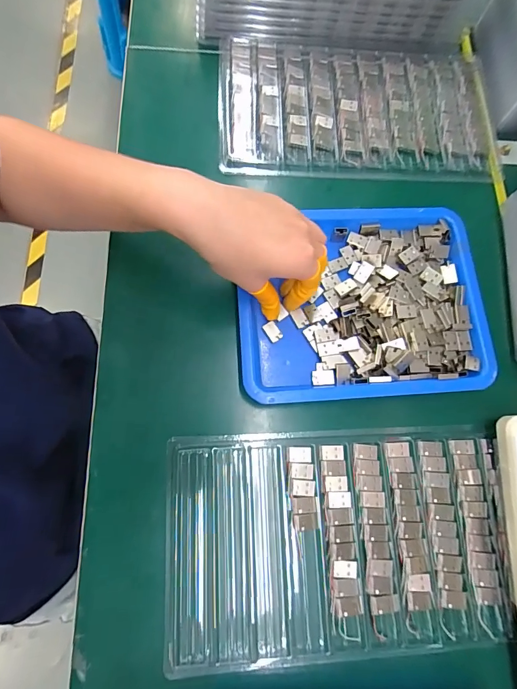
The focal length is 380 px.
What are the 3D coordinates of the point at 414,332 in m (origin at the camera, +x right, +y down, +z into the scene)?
(0.138, -0.011, 0.331)

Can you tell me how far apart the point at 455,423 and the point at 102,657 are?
331 mm

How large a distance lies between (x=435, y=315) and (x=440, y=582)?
0.706ft

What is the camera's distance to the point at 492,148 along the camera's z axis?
1.331 ft

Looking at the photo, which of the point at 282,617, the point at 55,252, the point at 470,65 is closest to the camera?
the point at 282,617

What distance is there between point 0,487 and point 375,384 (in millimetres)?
270

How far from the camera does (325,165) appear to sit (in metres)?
0.384

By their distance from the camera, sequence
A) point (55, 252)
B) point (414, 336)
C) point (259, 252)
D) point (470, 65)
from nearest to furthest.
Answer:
1. point (259, 252)
2. point (414, 336)
3. point (470, 65)
4. point (55, 252)

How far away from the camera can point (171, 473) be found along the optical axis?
30.0 cm

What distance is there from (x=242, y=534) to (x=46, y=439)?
0.545 feet

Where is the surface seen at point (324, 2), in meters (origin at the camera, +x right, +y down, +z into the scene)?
(0.068, -0.350, 0.385)

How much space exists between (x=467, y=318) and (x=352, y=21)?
0.341m

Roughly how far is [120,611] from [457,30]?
2.118ft

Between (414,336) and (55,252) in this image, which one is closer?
(414,336)

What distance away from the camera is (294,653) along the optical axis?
0.274 meters

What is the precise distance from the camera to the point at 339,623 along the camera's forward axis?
0.282 metres

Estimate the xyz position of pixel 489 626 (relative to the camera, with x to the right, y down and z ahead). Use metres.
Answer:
(0.176, 0.215, 0.287)

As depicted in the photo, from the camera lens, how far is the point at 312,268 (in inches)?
10.86

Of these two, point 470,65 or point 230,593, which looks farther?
point 470,65

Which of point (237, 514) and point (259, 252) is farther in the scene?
point (237, 514)

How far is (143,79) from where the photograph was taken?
1.415ft

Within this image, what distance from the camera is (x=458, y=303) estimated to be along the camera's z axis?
1.113 ft

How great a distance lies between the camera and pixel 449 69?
0.423m
